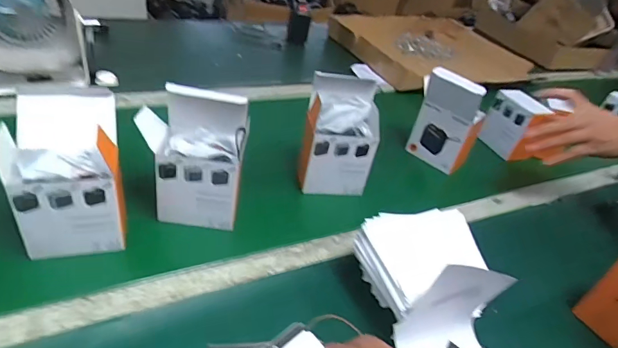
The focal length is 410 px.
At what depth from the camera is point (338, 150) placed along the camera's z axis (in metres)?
0.59

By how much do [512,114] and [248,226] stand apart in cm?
53.6

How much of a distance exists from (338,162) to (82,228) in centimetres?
34.2

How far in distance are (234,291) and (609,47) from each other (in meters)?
1.31

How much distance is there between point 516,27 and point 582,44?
0.20 metres

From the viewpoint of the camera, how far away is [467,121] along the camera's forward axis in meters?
0.67

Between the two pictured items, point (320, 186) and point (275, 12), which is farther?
point (275, 12)

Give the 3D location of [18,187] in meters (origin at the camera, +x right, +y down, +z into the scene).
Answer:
(-0.283, 0.013, 0.398)

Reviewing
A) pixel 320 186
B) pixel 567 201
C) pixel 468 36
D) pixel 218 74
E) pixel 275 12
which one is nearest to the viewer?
pixel 320 186

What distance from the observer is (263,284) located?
1.572 feet

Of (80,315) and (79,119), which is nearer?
(80,315)

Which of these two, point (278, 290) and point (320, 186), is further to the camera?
point (320, 186)

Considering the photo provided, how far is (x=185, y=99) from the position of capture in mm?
489

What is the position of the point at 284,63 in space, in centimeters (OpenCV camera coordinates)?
(-6.6, -29.4, 108.4)

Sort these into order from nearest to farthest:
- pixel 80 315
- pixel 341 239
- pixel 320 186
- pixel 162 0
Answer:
pixel 80 315 < pixel 341 239 < pixel 320 186 < pixel 162 0

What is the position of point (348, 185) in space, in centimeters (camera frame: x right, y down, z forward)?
(6.2, 1.8, 63.7)

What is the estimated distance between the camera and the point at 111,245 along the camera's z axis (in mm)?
473

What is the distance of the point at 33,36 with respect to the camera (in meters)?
0.72

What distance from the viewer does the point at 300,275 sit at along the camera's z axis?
49.5 centimetres

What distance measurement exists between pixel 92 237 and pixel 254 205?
0.27 metres

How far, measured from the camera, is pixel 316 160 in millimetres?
597

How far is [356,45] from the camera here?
1.07 m

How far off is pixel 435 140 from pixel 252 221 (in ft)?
1.17
